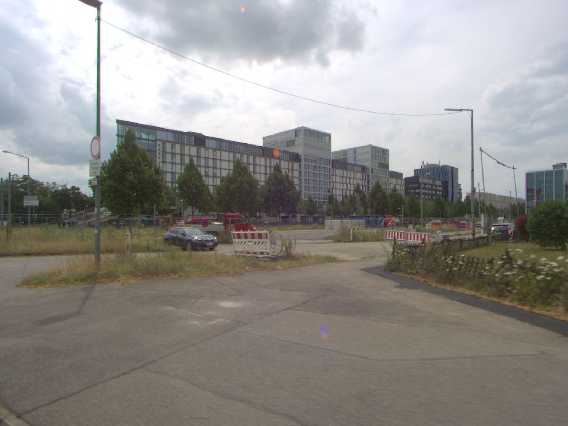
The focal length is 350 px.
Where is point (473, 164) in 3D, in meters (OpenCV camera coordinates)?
(9.78, -2.40, 17.70)

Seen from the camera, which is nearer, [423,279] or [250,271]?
[423,279]

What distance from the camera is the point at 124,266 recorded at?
9.43 metres

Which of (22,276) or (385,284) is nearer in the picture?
(385,284)

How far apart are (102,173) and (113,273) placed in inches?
101

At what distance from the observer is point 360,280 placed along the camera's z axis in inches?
348

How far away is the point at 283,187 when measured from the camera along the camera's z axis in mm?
71197

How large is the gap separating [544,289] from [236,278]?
663cm

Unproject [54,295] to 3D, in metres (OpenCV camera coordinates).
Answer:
(-4.66, 1.61, 7.20)

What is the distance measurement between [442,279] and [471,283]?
2.93ft

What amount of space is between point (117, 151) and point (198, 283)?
2059 inches

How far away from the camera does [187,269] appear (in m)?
9.67

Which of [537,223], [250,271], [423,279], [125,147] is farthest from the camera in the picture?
[125,147]

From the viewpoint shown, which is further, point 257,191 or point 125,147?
point 257,191

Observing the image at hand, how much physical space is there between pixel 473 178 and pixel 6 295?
18.9 m

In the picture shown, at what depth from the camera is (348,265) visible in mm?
12329

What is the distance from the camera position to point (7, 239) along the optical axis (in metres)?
18.1

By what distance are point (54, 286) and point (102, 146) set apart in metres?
3.51

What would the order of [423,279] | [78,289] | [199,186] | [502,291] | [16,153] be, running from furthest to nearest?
[199,186] > [16,153] > [423,279] > [78,289] > [502,291]

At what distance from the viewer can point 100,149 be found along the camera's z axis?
9538mm

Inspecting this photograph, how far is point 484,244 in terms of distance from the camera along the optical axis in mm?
18112

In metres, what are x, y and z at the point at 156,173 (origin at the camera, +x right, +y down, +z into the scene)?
(-19.86, -5.92, 55.23)

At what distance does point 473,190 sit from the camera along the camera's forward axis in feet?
58.0
